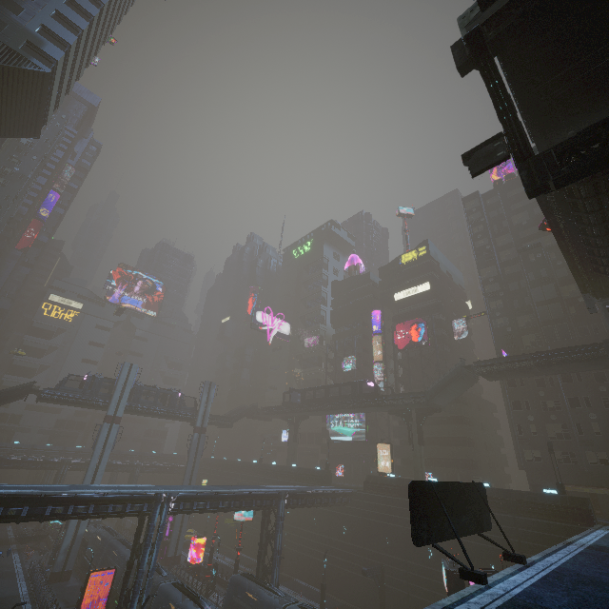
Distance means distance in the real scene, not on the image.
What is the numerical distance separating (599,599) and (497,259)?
49.2 m

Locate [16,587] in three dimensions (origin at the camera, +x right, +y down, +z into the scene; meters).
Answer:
(-33.09, 32.54, 35.00)

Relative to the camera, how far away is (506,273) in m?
49.2

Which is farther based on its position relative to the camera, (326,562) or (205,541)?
(205,541)

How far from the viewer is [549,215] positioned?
1894 cm

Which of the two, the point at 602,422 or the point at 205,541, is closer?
the point at 602,422

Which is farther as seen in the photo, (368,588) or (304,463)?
(304,463)

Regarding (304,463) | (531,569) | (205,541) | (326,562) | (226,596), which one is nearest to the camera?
(531,569)

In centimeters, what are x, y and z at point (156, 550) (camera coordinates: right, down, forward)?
(-1232, 2047, 2534)

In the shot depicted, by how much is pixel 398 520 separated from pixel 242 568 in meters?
26.7

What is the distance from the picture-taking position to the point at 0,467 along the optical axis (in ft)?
177

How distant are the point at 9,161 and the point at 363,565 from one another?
319 ft

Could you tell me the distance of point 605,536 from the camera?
2127 centimetres

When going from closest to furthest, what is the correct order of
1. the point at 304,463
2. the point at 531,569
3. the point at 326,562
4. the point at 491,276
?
the point at 531,569 → the point at 326,562 → the point at 491,276 → the point at 304,463

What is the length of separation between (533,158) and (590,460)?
39.6m

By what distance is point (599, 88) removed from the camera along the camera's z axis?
13.0 meters

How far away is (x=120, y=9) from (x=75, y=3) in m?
13.8

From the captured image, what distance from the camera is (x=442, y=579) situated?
31750 millimetres

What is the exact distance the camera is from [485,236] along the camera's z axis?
5231 centimetres

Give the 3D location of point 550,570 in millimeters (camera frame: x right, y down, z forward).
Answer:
(9978, 10788, 12352)

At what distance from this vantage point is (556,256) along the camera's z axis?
44.9m

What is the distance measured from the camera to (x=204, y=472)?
7156 centimetres

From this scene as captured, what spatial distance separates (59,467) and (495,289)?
3376 inches
